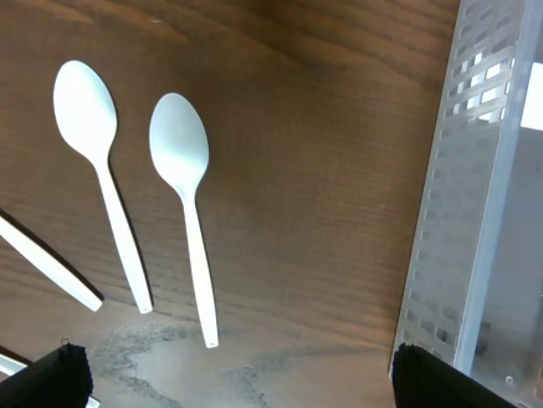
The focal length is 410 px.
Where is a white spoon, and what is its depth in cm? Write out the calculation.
Pixel: (179, 143)
Edges: (170, 93), (212, 346)
Apparent span = √((212 - 170)² + (346 - 93)²) = 256 px
True span ≈ 17.1 cm
Depth = focal length · true span / apparent span = 410 · 17.1 / 256 = 27.4 cm
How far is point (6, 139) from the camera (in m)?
0.260
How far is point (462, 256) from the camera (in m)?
0.213
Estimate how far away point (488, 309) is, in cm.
28.8
